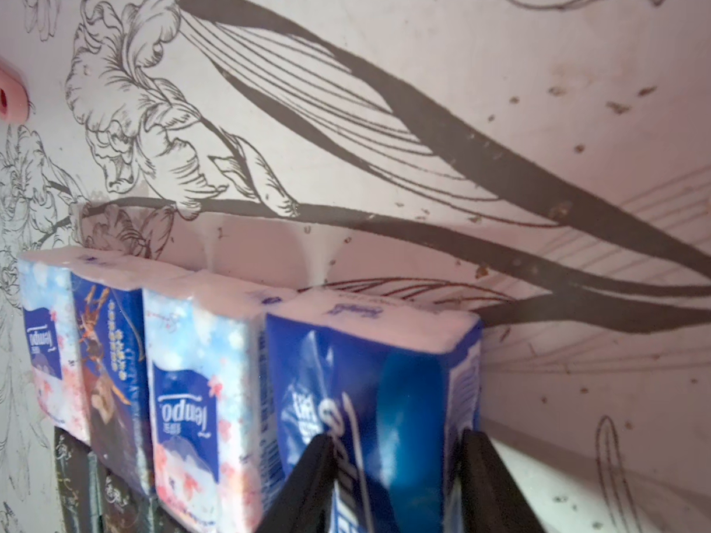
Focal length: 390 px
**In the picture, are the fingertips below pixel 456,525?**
no

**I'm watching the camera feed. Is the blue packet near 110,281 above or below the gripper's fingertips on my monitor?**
above

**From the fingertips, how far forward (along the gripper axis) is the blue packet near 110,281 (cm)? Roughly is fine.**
5 cm

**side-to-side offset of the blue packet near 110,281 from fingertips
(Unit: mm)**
left: 104 mm

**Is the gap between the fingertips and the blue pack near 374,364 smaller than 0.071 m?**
yes

